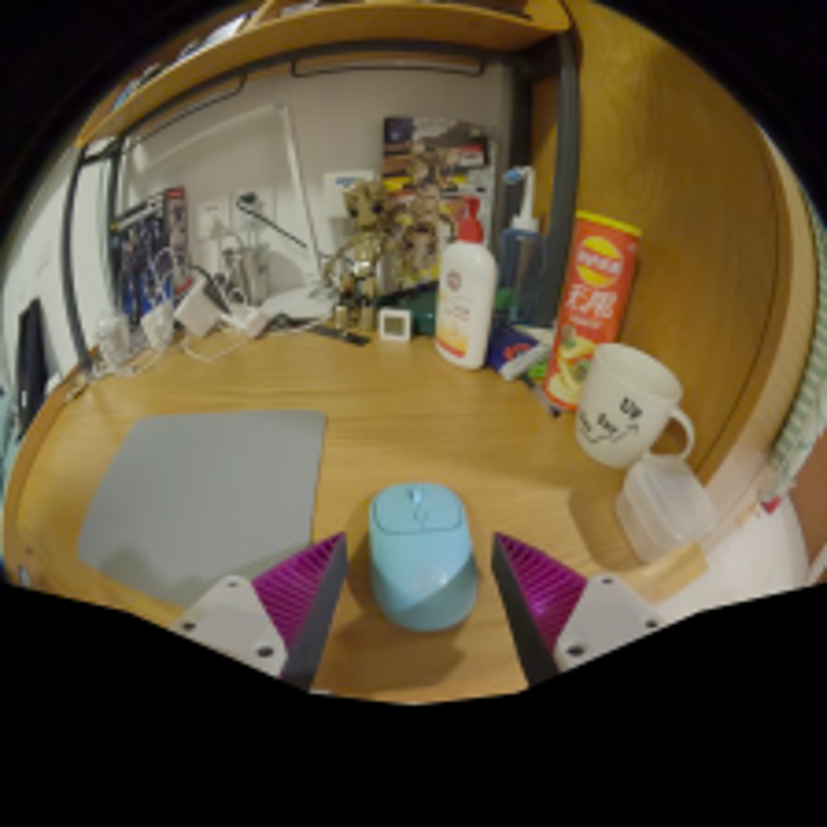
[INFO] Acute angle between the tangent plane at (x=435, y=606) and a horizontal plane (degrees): 40°
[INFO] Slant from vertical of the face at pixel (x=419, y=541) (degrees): 79°
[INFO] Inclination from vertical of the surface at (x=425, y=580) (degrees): 73°
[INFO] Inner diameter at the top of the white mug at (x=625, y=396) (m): 0.09 m
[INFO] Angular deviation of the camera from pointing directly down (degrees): 51°
